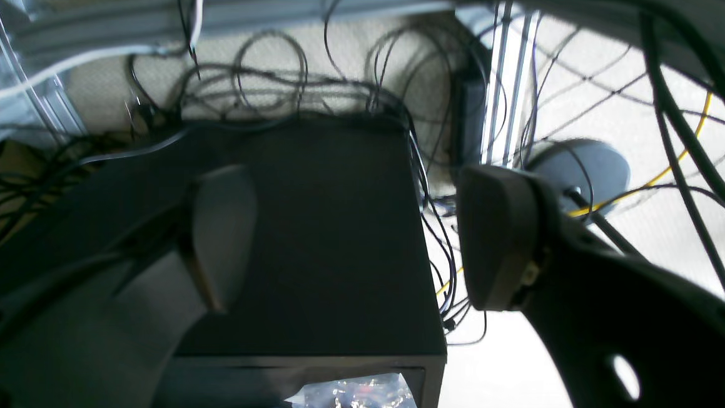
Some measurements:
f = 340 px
<question>What depth would a depth sensor at the camera report for the black box located at x=323, y=231? No need to be exact. Use a full sentence.</question>
<answer>The distance between the lens and the black box located at x=323, y=231 is 35 cm.</answer>
<question>Which one's nearer, the spot at pixel x=481, y=378 or the spot at pixel x=378, y=26? Use a full sentence.</question>
<answer>Of the spot at pixel x=481, y=378 and the spot at pixel x=378, y=26, the one in front from the camera's view is the spot at pixel x=378, y=26.</answer>
<question>how much further back is the spot at pixel x=377, y=35 compared to the spot at pixel x=111, y=193
No need to be exact. Use a full sentence.</question>
<answer>The difference in camera distance, the spot at pixel x=377, y=35 minus the spot at pixel x=111, y=193, is 15 cm.</answer>
<question>How far into the scene is the spot at pixel x=533, y=137, counting from the camera? No need to be exact. Use a full sentence.</question>
<answer>In this image, the depth of the spot at pixel x=533, y=137 is roughly 66 cm.</answer>
<question>Based on this photo, what's the distance between the spot at pixel x=512, y=11 and the black box located at x=323, y=231? No need to be exact. Use a full sentence.</question>
<answer>Measured point to point, the spot at pixel x=512, y=11 and the black box located at x=323, y=231 are 45 cm apart.</answer>
